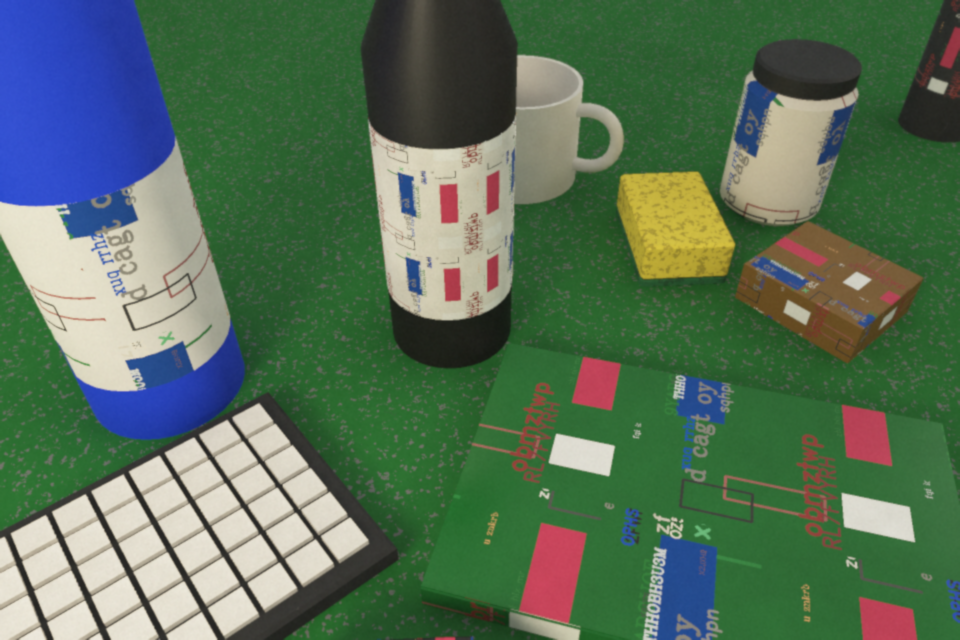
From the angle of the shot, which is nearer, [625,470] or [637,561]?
[637,561]

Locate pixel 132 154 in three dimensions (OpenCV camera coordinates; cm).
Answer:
(-15.0, -7.2, 33.4)

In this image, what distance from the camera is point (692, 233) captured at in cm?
51.4

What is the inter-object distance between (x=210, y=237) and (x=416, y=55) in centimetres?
29.2

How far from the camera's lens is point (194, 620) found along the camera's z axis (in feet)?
1.10

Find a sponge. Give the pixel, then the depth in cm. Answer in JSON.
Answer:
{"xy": [673, 230], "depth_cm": 51.6}

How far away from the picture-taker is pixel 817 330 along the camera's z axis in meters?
0.48

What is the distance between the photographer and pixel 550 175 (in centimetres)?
59.2

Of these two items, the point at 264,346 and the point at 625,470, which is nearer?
the point at 625,470

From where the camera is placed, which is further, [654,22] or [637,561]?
[654,22]

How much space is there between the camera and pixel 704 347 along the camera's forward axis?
482 millimetres

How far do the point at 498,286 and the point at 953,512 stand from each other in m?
0.26

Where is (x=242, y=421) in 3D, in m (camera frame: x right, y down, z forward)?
(-0.129, 0.055, 0.418)

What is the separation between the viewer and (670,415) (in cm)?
42.1

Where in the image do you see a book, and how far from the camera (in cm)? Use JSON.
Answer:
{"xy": [695, 512], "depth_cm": 37.5}

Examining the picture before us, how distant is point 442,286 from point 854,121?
1.563ft

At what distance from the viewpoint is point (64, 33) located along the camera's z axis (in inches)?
11.47

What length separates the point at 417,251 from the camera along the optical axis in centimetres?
41.4

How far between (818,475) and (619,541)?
0.368ft
